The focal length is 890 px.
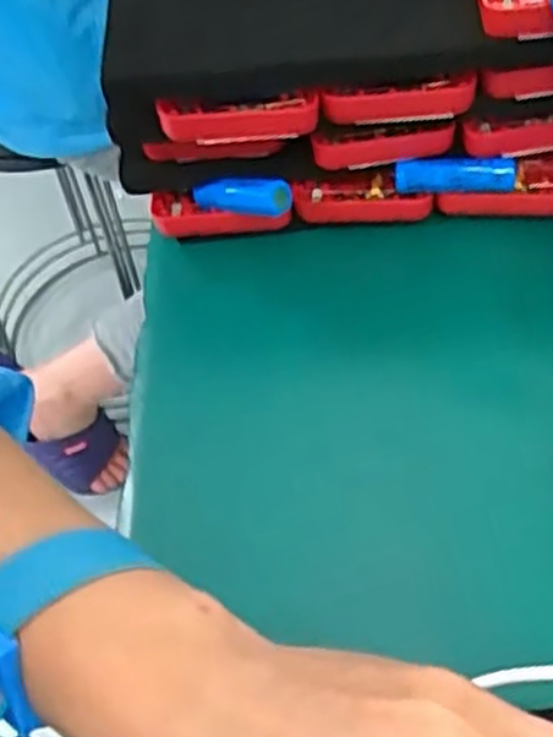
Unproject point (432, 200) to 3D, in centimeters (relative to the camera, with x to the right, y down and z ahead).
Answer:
(6.7, -7.3, 37.1)

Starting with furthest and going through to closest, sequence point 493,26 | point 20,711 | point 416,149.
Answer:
point 416,149 > point 493,26 > point 20,711

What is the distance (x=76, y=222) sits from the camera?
1.355 metres

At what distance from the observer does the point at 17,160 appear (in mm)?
917

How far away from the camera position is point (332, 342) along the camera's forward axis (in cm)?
40.6

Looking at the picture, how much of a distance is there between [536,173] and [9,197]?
106.6 cm

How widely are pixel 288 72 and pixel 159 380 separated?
154 millimetres

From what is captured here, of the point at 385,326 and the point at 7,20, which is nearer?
the point at 385,326

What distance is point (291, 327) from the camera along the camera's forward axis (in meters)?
0.406

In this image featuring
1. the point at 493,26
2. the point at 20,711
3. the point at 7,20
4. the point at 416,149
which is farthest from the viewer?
the point at 7,20

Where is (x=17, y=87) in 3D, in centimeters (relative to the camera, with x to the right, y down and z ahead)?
(-23.3, -25.6, 80.2)

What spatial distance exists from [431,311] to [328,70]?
0.124 m

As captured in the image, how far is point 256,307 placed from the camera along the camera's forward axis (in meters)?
0.406

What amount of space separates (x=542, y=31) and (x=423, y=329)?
0.140 meters

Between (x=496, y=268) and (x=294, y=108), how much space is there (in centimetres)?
12.1

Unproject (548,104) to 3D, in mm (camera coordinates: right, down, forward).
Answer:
(115, -111, 357)

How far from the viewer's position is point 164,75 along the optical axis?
31.8 centimetres

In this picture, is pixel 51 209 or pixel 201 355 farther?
pixel 51 209

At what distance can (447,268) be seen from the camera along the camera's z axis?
38.9cm

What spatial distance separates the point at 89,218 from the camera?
53.73 inches

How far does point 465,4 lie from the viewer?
325 mm

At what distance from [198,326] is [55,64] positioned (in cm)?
47.8

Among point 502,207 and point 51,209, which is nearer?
point 502,207
